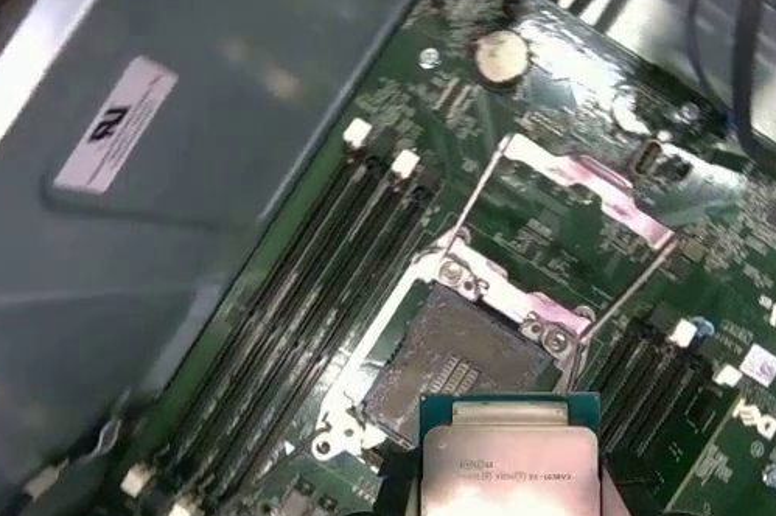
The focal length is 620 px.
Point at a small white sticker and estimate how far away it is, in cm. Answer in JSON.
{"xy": [115, 129], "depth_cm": 12.8}
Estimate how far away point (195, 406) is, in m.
0.234
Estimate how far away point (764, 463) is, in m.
0.233
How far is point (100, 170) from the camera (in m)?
0.130
